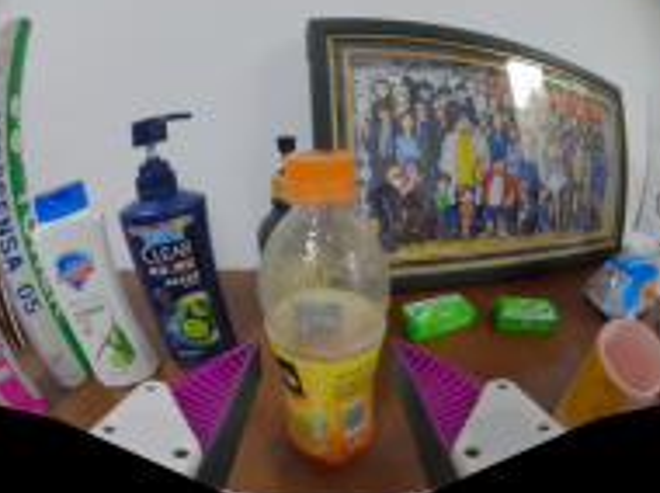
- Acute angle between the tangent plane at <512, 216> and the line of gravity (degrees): 9
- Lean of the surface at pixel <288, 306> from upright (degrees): 14
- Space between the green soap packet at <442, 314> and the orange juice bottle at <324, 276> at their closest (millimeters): 131
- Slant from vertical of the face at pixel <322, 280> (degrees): 24
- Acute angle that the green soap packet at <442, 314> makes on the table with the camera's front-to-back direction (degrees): 79
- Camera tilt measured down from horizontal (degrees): 25
